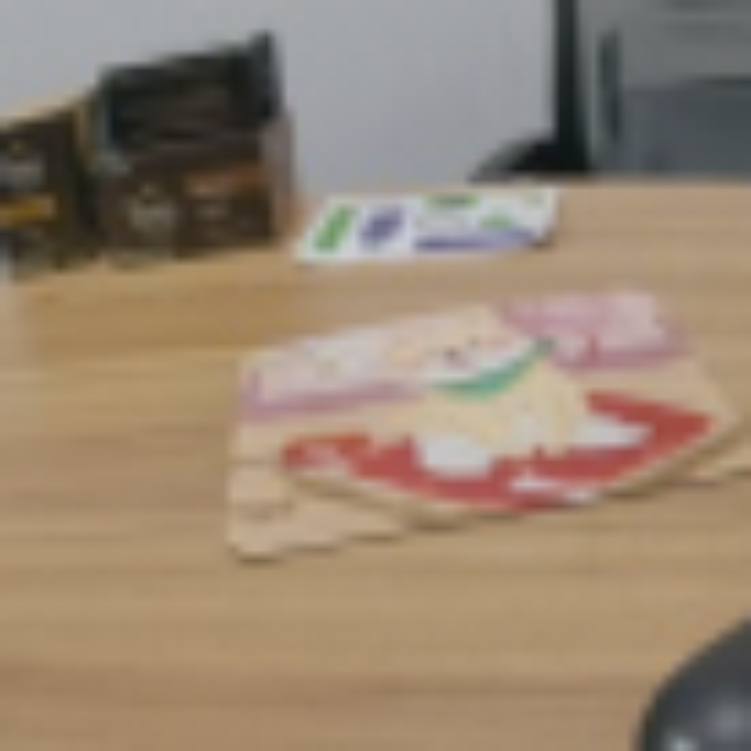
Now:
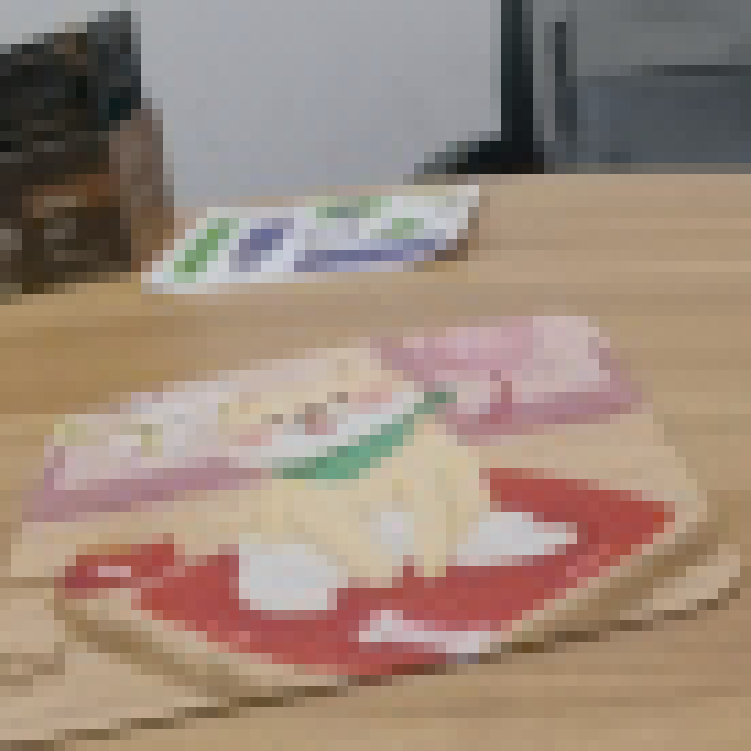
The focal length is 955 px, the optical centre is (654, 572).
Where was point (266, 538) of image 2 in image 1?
[435, 431]
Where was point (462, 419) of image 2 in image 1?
[565, 359]
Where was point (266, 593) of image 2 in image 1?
[440, 463]
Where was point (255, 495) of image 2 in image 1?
[422, 404]
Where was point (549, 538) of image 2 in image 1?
[631, 433]
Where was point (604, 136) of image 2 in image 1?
[646, 140]
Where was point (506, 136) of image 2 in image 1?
[558, 137]
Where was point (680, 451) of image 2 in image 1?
[717, 384]
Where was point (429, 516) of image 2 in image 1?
[549, 419]
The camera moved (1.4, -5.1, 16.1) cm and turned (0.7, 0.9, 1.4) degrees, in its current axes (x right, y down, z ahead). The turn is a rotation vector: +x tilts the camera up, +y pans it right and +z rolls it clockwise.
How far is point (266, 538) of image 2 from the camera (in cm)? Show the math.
In image 1: (435, 431)
Lens distortion: too large to triangulate
Estimated depth ≈ 31.3 cm
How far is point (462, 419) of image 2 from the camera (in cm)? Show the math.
In image 1: (565, 359)
Lens distortion: small
Without the rotation = (565, 359) rotated by (-0.7, -0.9, -1.4) degrees = (545, 373)
Shift in x = 545 - 462 = 83 px
Pixels from centre = 545 - 654 = -109 px
Depth = (focal length · move right - pixels from centre · move ahead) / shift = (955 · 1.4 - (-109) · 16.1) / 83 = (1337 - (-1754.9)) / 83 = 3091.9 / 83 = 37.3 cm
